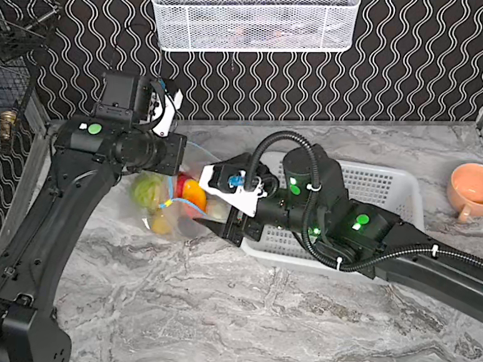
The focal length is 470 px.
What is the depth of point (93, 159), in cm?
53.0
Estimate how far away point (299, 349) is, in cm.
86.7
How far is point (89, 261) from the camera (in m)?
0.980
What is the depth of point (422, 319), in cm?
90.2
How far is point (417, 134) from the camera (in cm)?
120.7
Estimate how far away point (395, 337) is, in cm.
88.2
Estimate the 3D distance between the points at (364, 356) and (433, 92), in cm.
69.5
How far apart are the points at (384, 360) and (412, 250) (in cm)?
43.1
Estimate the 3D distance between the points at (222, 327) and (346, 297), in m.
0.254
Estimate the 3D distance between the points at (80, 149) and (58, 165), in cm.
3.0
